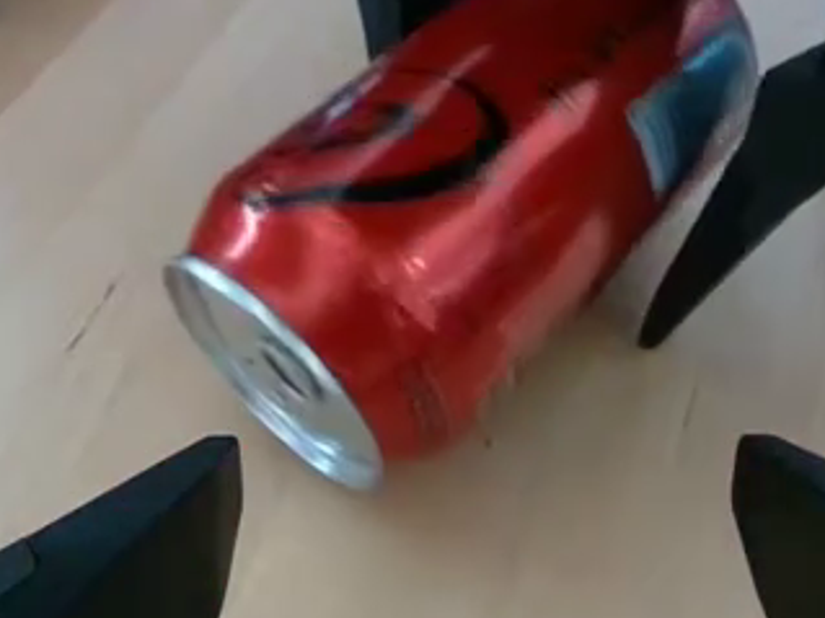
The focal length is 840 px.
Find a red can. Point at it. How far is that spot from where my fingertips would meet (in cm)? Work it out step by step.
Where the fingertips would meet: at (478, 471), depth: about 11.0 cm
Red can: at (469, 187), depth: about 13.3 cm
Forward = object depth - fingertip depth = 13.3 - 11.0 = 2.3 cm
Right of the fingertips: about 0.1 cm
Down from the fingertips: about -4.1 cm
Total distance = sqrt(forward^2 + right^2 + down^2) = sqrt(2.3^2 + 0.1^2 + (-4.1)^2) = 4.7 cm
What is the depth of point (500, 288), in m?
0.14
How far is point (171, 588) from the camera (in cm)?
8.3
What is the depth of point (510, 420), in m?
0.18
